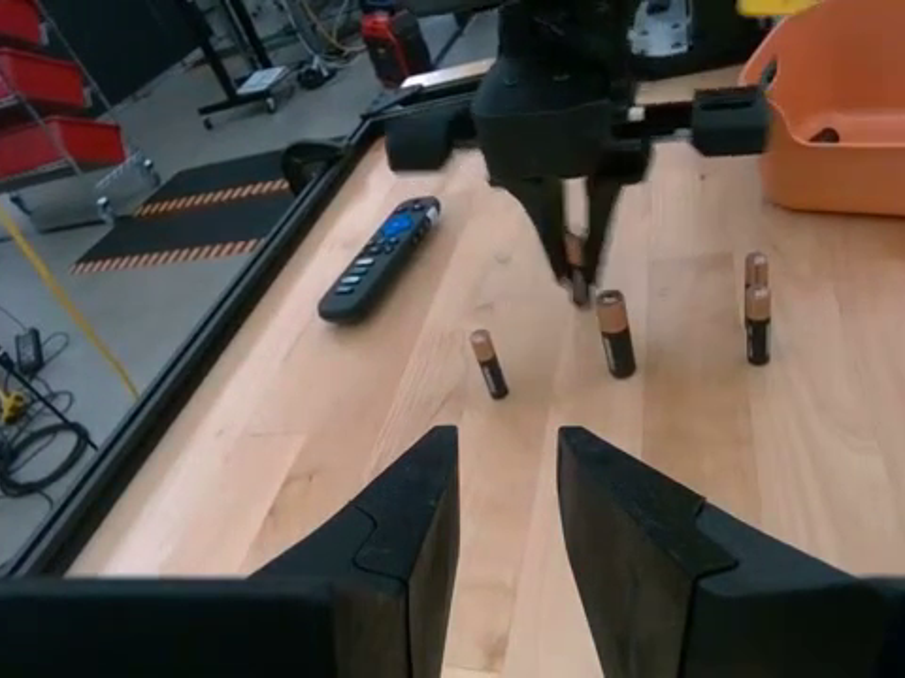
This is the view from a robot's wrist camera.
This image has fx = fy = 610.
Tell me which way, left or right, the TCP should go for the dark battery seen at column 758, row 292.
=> Right
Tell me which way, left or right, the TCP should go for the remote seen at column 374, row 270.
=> Left
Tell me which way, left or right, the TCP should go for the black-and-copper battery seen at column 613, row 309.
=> Right
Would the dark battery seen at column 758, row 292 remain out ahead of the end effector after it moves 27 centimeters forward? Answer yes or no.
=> No
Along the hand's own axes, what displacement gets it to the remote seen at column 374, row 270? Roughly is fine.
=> Left: 7 centimeters, then down: 4 centimeters, then forward: 32 centimeters
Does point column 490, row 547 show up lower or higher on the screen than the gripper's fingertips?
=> Lower
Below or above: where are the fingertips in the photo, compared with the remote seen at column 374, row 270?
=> Below
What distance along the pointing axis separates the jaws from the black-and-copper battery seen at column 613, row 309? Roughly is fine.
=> Approximately 18 centimeters
